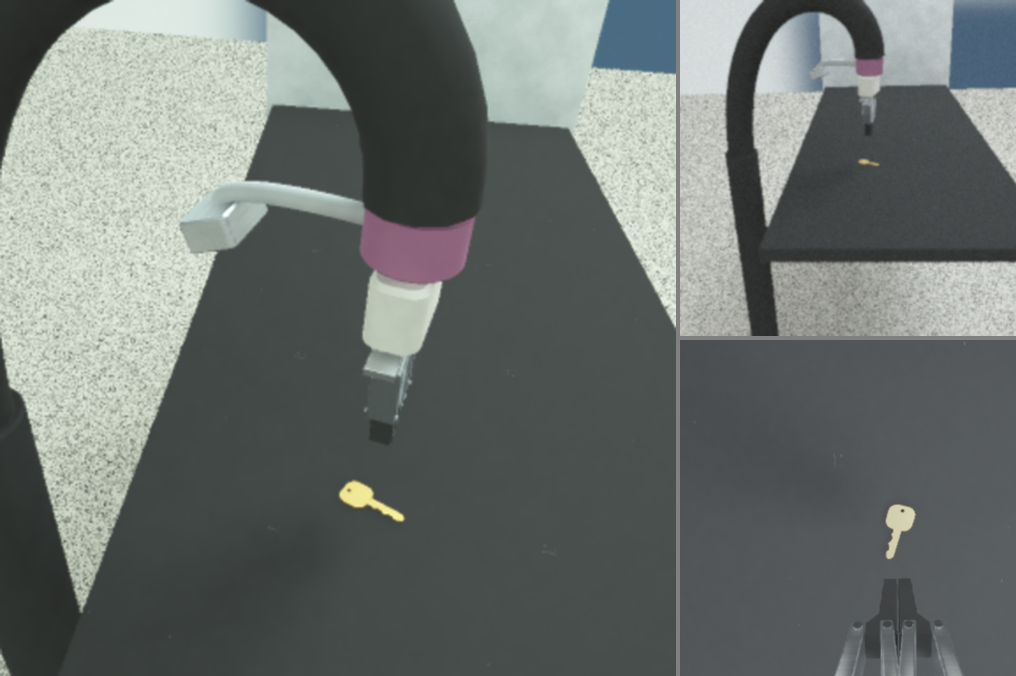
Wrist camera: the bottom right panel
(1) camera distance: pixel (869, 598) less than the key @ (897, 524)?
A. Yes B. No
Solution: B
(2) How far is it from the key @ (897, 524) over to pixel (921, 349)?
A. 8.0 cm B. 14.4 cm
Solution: B
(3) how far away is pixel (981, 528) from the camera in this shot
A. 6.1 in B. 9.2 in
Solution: B
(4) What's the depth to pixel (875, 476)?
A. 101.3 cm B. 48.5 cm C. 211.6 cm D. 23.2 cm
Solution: D
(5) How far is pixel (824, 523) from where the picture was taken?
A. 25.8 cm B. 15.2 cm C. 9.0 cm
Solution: A
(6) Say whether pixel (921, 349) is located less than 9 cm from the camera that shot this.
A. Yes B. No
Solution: B
